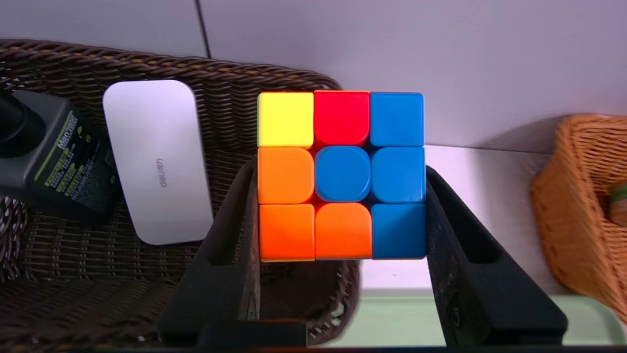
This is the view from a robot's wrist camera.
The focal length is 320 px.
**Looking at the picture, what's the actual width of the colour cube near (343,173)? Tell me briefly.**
The breadth of the colour cube near (343,173) is about 58mm.

